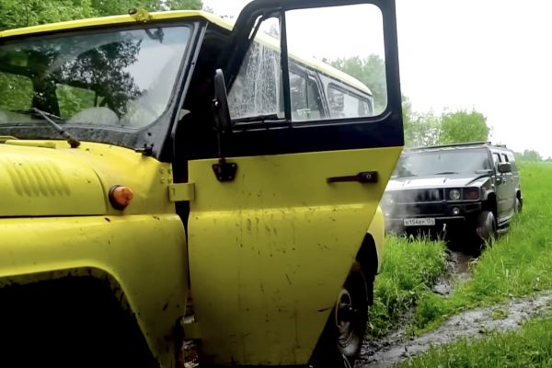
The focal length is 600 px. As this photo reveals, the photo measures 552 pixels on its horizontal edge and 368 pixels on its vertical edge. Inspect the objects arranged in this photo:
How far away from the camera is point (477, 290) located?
260 inches

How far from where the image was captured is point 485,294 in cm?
649

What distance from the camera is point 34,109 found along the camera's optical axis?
328cm

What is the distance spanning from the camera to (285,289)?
2.98 meters

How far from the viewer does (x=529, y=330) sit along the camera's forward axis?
4.32 meters

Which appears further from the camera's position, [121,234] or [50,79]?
[50,79]

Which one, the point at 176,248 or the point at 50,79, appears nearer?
the point at 176,248

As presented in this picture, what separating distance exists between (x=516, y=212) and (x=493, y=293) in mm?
7631

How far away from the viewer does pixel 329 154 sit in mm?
2967

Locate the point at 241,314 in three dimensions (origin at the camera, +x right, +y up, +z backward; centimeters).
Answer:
(-17, -65, -300)

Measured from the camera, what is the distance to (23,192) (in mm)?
2139

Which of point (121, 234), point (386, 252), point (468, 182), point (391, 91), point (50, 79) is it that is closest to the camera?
point (121, 234)

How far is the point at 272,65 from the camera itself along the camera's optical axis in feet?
10.6

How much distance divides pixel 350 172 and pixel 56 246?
56.5 inches

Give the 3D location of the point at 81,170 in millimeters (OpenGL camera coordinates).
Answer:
(-795, 54, -2459)

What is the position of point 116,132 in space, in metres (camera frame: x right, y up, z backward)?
(-0.79, 0.26, -2.97)

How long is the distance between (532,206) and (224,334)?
1312 centimetres

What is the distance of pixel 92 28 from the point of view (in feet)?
11.2

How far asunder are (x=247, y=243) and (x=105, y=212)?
29.5 inches

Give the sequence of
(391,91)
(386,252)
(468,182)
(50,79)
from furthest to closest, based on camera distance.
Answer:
(468,182) → (386,252) → (50,79) → (391,91)

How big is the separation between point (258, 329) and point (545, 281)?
189 inches

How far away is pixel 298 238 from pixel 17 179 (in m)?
1.35

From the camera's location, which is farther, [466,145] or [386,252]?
[466,145]
